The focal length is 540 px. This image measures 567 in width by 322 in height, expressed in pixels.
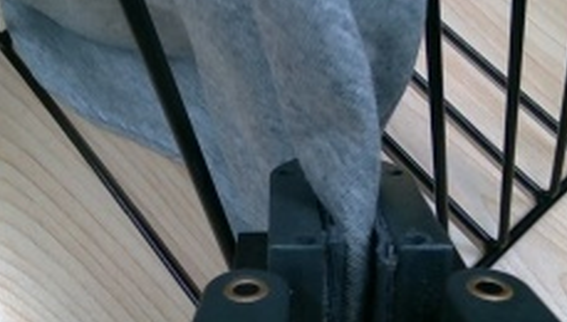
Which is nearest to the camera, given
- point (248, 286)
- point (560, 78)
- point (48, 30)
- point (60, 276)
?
point (248, 286)

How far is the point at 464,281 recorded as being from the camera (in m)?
0.070

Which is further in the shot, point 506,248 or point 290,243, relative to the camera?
point 506,248

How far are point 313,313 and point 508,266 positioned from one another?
14.3 cm

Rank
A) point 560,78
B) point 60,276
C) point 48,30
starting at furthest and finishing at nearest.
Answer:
point 560,78
point 48,30
point 60,276

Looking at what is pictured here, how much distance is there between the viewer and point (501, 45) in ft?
0.803

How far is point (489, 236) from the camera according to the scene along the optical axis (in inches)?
7.88

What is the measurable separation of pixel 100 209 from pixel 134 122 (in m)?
0.035

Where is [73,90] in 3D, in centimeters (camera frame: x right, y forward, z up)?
(-8.0, 20.7, 2.7)

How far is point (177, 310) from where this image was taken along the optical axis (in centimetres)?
17.8

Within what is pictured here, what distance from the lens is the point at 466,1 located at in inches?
10.07

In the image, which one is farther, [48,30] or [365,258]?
[48,30]

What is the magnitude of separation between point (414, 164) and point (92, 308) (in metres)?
0.129

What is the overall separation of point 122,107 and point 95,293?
70mm

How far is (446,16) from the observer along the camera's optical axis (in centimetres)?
25.0

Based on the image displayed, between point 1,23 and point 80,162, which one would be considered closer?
point 80,162

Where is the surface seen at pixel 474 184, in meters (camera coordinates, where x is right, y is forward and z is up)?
(0.075, 0.210, -0.009)

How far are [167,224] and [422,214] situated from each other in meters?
0.124

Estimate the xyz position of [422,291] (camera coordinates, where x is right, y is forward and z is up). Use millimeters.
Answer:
(20, 76, -18)

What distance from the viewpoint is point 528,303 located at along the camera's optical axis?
65mm

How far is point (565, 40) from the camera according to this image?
0.250 m

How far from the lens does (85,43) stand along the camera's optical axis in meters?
0.215
